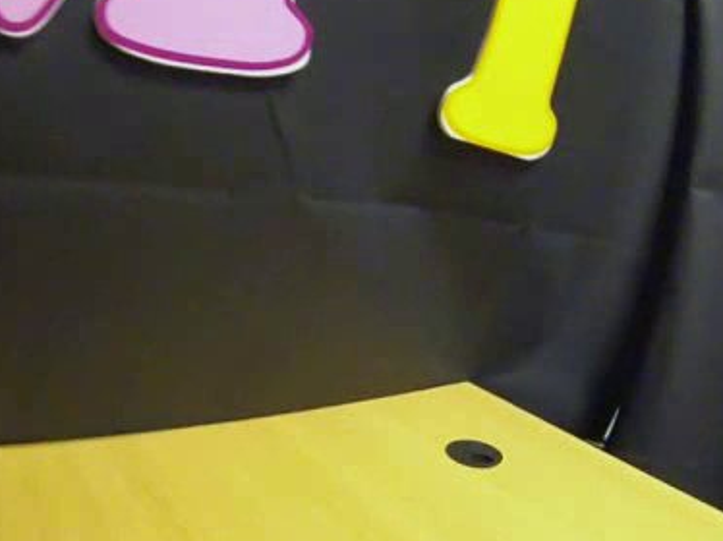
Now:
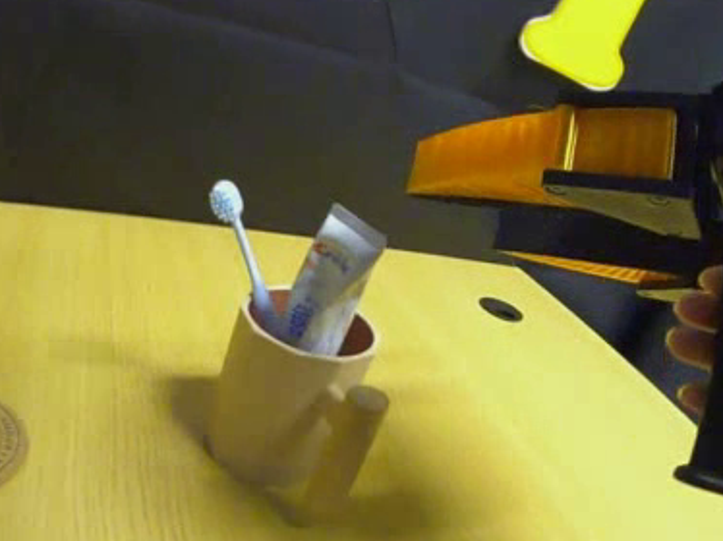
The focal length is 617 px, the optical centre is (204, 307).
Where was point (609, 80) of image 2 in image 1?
[544, 143]
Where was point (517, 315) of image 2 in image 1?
[496, 456]
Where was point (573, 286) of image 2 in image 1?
[537, 387]
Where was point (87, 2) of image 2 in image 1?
out of view
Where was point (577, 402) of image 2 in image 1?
out of view
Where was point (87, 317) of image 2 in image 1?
out of view
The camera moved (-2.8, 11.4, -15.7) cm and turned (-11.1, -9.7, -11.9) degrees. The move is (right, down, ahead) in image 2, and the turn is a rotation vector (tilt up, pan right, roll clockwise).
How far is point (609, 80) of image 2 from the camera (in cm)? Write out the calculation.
Same point in image 1: (544, 143)
Lens distortion: too large to triangulate
Estimated depth: about 57.0 cm
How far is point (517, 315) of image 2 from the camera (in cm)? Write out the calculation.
Same point in image 1: (496, 456)
Lens distortion: too large to triangulate
Estimated depth: about 60.4 cm
